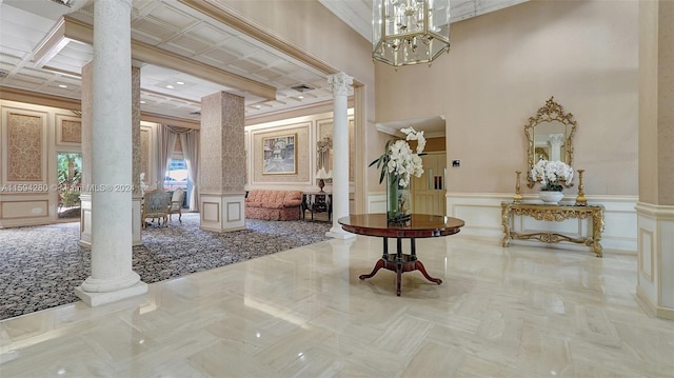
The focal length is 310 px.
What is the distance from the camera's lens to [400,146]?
3.23m

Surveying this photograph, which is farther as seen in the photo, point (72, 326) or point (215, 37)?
point (215, 37)

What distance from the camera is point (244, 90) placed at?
23.3 feet

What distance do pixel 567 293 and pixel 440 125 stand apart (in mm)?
4828

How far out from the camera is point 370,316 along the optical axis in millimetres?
2471

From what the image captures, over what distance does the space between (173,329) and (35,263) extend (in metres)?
3.45

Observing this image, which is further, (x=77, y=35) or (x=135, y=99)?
(x=135, y=99)

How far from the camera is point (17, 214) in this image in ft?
26.1

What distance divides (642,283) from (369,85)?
215 inches

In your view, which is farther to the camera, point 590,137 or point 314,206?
point 314,206

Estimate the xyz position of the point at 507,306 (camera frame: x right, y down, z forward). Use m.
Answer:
(1.45, 1.01, 2.66)

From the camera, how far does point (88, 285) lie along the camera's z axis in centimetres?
282

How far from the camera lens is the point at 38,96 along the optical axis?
26.1 feet

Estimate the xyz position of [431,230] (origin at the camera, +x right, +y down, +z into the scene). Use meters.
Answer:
(0.81, 0.35, 2.68)

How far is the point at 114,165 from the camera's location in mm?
2896

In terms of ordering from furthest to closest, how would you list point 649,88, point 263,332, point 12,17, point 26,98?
point 26,98 → point 12,17 → point 649,88 → point 263,332

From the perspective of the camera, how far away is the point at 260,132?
11.1 meters

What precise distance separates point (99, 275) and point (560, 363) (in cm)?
365

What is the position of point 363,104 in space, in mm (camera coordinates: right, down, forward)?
(576, -1808, 6684)

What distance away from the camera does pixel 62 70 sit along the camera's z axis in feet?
20.3

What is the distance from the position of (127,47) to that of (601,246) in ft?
22.2

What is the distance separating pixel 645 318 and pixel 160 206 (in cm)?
861

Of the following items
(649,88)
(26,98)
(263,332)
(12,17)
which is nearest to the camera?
(263,332)
